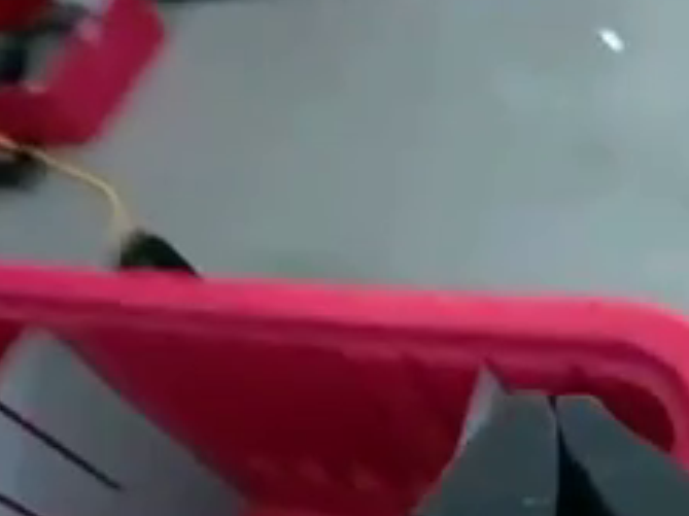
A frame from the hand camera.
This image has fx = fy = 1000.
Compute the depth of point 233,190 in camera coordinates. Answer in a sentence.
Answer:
The camera is 2.11 m from point 233,190.
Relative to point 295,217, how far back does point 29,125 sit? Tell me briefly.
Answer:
by 0.48 m
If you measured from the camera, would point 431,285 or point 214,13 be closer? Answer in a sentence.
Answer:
The closer one is point 431,285.
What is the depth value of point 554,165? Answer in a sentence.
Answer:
I'd say 1.77 m.
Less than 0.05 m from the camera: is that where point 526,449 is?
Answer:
No.
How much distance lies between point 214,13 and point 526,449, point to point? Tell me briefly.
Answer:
Straight line: 2.60 m.
